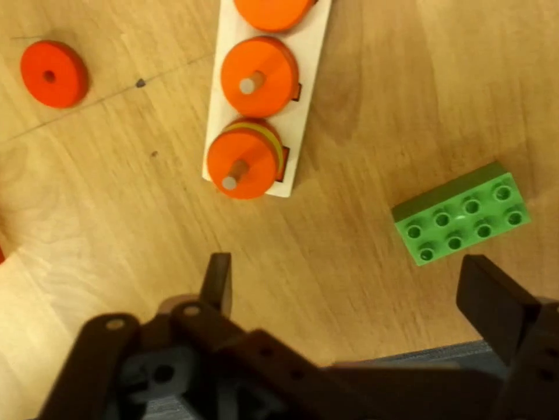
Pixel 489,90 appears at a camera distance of 8.8 in.
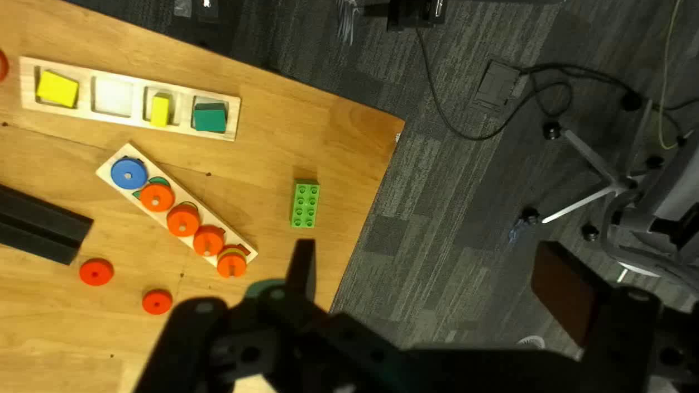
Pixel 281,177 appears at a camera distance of 21.4 in.
